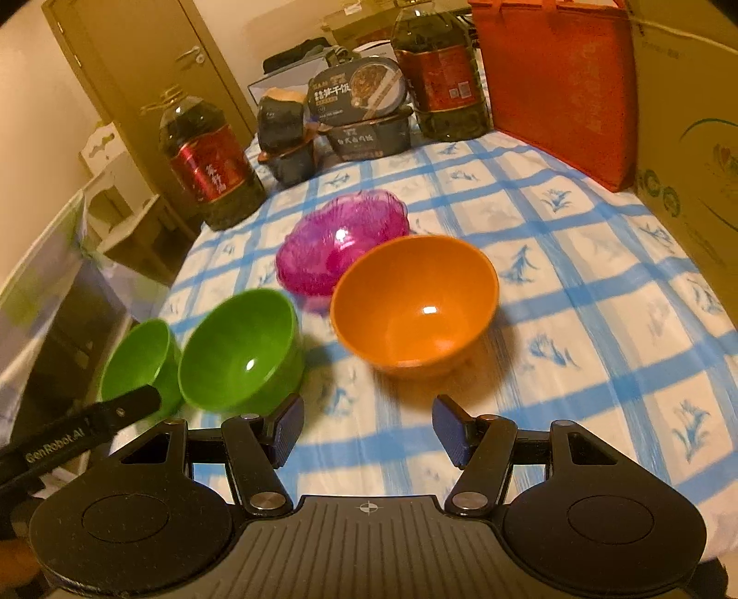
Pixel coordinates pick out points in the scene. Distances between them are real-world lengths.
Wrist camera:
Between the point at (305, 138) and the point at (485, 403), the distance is 629 mm.
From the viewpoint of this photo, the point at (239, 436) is 81 mm away.
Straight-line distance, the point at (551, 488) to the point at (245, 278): 545 mm.
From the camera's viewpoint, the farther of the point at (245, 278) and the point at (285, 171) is the point at (285, 171).
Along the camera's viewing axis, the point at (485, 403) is 289 mm out.
